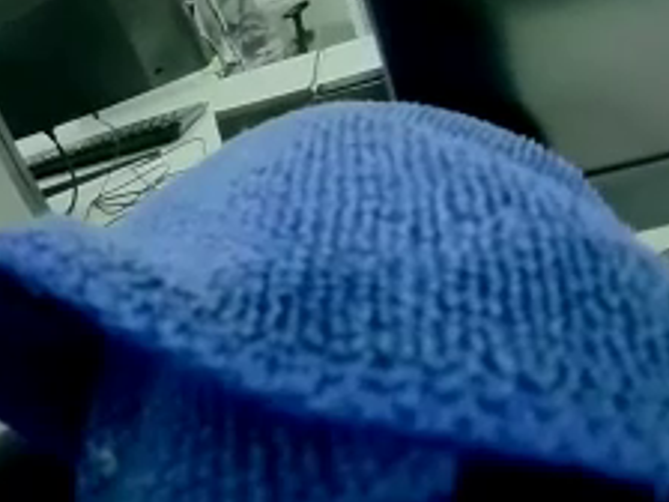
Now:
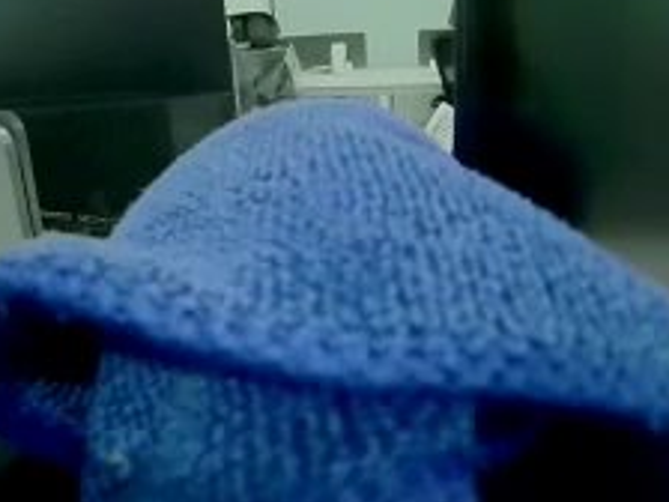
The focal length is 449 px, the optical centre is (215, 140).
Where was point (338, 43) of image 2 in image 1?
out of view
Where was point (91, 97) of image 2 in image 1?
[28, 4]
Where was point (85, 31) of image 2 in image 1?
out of view
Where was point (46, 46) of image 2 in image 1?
out of view
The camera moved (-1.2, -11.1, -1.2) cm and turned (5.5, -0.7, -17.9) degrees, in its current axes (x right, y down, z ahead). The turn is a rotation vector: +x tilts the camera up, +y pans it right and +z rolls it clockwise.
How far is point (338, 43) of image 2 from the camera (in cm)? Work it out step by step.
In image 1: out of view, so can't triangulate
Estimated depth ≈ 286.5 cm
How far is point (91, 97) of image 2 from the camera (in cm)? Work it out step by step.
In image 1: (28, 4)
Lens distortion: too large to triangulate
Estimated depth ≈ 49.1 cm
